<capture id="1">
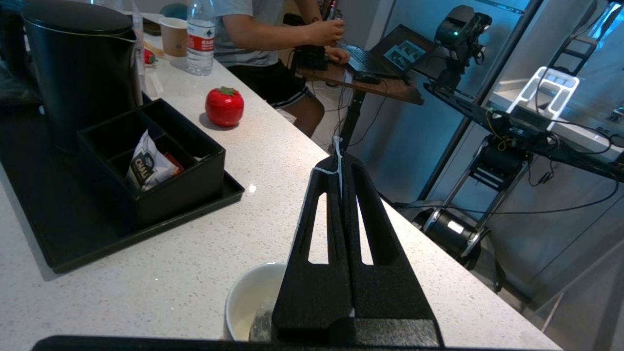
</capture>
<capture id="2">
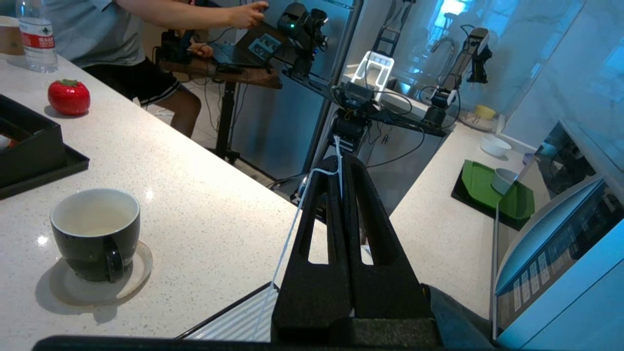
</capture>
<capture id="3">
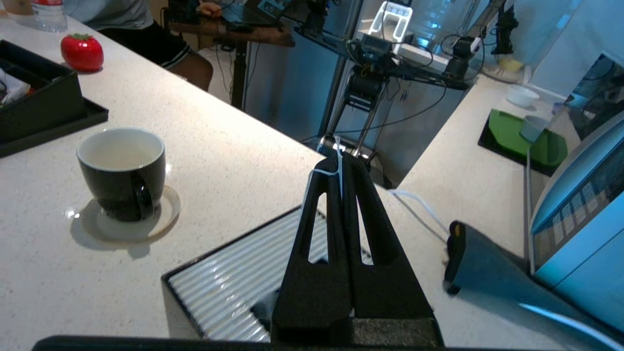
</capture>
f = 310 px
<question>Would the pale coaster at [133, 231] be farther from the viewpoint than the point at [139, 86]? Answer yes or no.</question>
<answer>No</answer>
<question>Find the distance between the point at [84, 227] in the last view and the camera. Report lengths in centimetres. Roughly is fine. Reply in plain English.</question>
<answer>The distance between the lens and the point at [84, 227] in the last view is 38 centimetres.</answer>
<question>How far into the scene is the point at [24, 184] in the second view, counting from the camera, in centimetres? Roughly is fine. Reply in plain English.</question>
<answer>Seen from the camera, the point at [24, 184] in the second view lies at a depth of 49 centimetres.</answer>
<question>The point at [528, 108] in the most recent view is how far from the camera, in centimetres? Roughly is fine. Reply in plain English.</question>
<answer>The point at [528, 108] in the most recent view is at a depth of 96 centimetres.</answer>
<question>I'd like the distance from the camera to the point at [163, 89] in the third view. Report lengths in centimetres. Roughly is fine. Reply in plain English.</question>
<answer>Seen from the camera, the point at [163, 89] in the third view lies at a depth of 69 centimetres.</answer>
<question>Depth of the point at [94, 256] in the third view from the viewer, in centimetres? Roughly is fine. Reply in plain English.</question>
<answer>From the lens, the point at [94, 256] in the third view is about 36 centimetres away.</answer>
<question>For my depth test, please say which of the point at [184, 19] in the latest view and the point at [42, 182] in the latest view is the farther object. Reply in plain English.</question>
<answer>Between the point at [42, 182] in the latest view and the point at [184, 19] in the latest view, the one that lies farther from the camera is the point at [184, 19] in the latest view.</answer>
